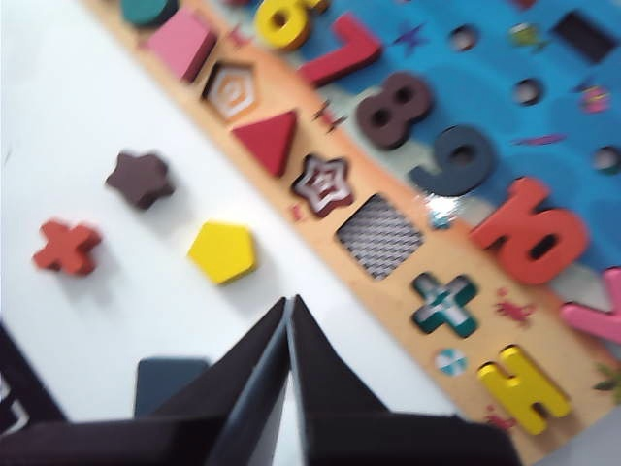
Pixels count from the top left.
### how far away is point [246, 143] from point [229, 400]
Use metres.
0.168 metres

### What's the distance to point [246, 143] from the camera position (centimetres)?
23.2 centimetres

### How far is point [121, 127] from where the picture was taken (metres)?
0.260 metres

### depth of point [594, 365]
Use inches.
7.5 inches

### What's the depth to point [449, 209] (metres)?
0.207 metres

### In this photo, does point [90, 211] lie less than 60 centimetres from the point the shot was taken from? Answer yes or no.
yes

